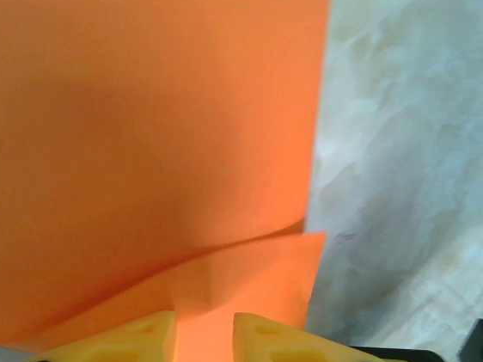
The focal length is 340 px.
Operator: what sideways move puts the gripper in line with the orange paper at pixel <123, 137> in inches?
Robot: left by 0.7
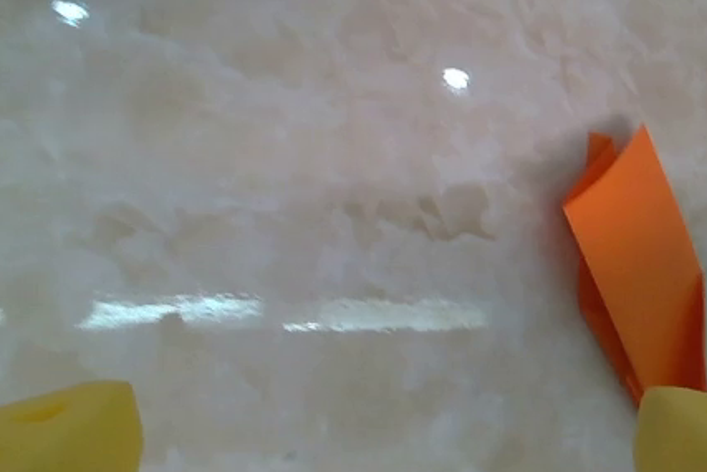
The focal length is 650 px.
Operator: what sideways move puts the gripper in line with the orange paper at pixel <638, 272> in inches?
Robot: right by 5.1
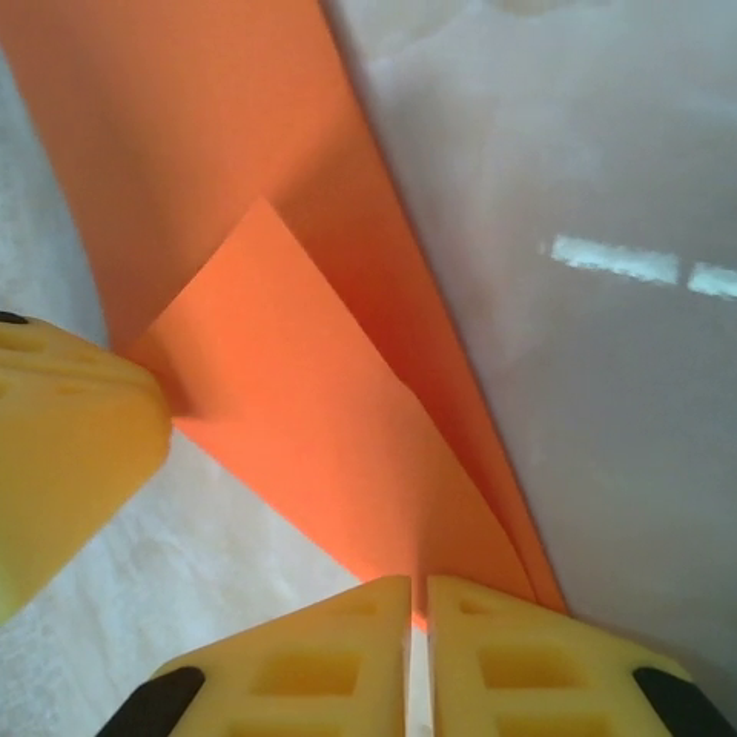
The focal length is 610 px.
Operator: what sideways move puts the gripper in line with the orange paper at pixel <183, 111> in inches?
Robot: left by 1.8
